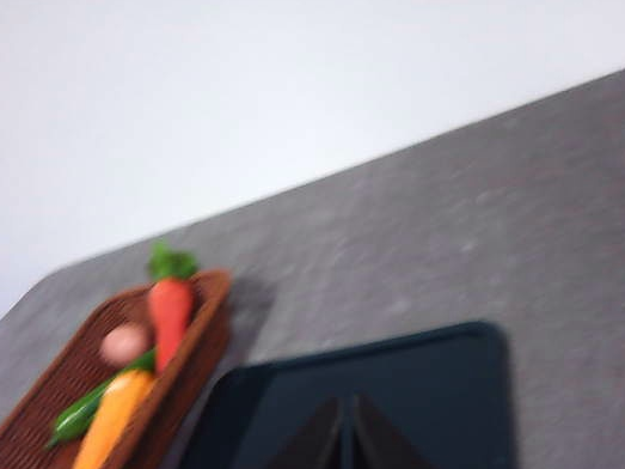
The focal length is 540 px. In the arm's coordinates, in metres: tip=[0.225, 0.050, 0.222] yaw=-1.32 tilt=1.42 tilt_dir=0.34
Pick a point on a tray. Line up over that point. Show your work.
Tray: pixel (430, 402)
Going straight down, the gripper lands: below the image
Error right in the image: about -0.029 m
Error up in the image: about 0.191 m
Image right, in the arm's axes = (cos(yaw), sin(yaw)) = (cos(-1.32), sin(-1.32)) = (0.248, -0.969)
Image up, in the arm's axes = (-sin(yaw), cos(yaw)) = (0.969, 0.248)
Move = error right * image right + error up * image up = -0.029 * (0.248, -0.969) + 0.191 * (0.969, 0.248) = (0.178, 0.075) m
New position = tip + move = (0.225, 0.050) + (0.178, 0.075) = (0.403, 0.125) m
Distance to move = sqrt(0.178^2 + 0.075^2) = 0.193 m
Lined up already (within 0.02 m)? 0.193 >= 0.02, so no
